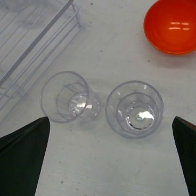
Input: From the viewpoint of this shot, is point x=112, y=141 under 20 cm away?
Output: Nope
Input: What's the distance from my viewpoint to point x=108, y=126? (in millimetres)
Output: That's 385 mm.
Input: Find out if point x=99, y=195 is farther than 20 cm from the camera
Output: Yep
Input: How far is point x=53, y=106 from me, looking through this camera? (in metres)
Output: 0.422 m from the camera.
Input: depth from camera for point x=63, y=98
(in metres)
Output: Looks like 0.422 m.
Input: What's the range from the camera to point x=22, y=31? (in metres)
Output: That's 0.497 m.
